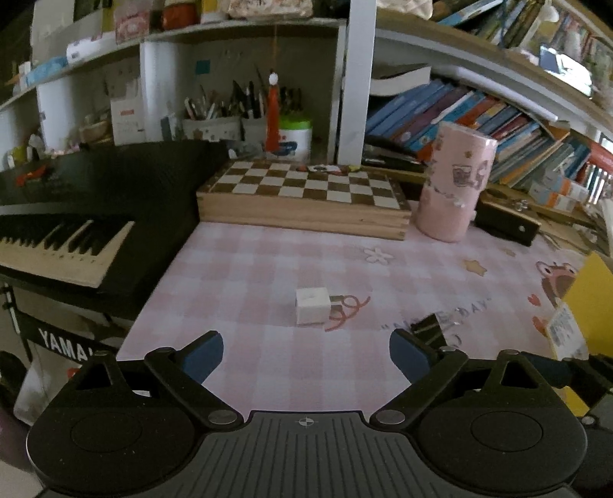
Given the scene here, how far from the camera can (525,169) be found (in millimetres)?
491

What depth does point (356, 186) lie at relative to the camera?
1.287 ft

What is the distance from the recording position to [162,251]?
0.308 m

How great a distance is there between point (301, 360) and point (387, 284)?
0.444 feet

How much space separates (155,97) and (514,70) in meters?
0.768

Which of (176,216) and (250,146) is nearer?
(176,216)

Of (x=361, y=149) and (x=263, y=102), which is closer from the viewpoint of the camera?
(x=361, y=149)

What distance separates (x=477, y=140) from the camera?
0.292m

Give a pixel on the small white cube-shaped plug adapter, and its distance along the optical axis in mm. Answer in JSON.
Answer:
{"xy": [312, 310], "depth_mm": 244}

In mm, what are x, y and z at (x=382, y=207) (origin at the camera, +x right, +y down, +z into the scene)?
(95, -71, 351)

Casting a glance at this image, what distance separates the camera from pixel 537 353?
0.749 feet

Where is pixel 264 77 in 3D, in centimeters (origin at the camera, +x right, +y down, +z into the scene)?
(-10.4, -44.9, 58.1)

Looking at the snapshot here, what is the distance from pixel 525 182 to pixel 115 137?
99.3 centimetres

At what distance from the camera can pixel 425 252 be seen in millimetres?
360

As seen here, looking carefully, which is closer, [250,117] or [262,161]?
[262,161]

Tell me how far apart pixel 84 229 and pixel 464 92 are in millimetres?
706

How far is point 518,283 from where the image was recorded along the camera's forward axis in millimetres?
322

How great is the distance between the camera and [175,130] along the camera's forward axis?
563mm
